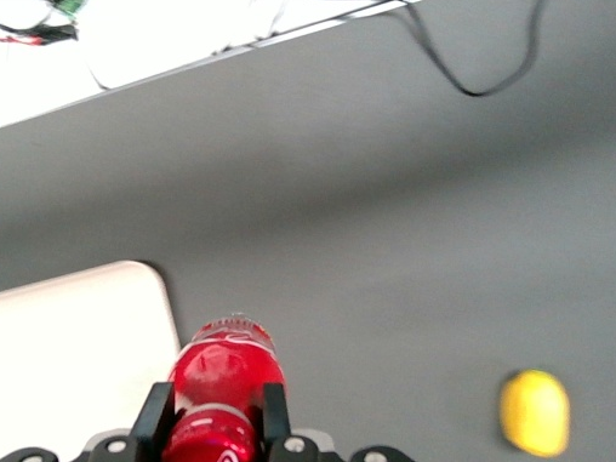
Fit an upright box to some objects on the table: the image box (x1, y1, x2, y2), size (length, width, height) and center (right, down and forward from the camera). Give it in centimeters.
1. yellow lemon: [500, 369, 570, 457]; [8.1, 5.0, 3.9]; [22.3, 18.0, 49.6] cm

